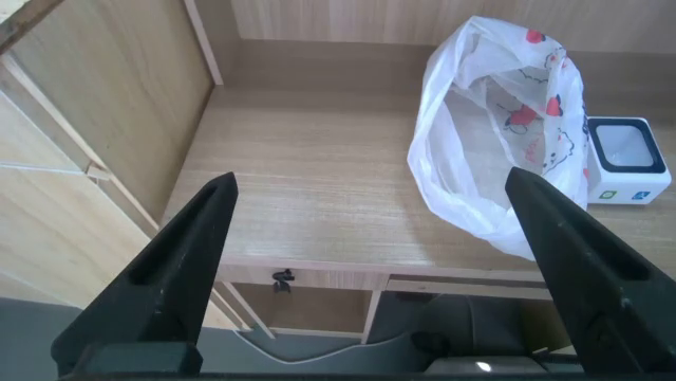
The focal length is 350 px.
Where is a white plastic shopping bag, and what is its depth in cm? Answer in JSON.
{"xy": [496, 138], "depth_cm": 55.1}
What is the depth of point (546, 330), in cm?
95.1
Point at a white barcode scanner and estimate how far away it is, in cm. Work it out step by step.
Location: (628, 148)
Opposite edges: (629, 118), (629, 204)
Span in pixels = 204 - 118 = 86 px
True span: about 12.2 cm
Depth = focal length * true span / span in pixels = 350 * 12.2 / 86 = 49.7 cm
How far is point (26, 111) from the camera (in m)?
0.308
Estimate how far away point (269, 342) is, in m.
1.061
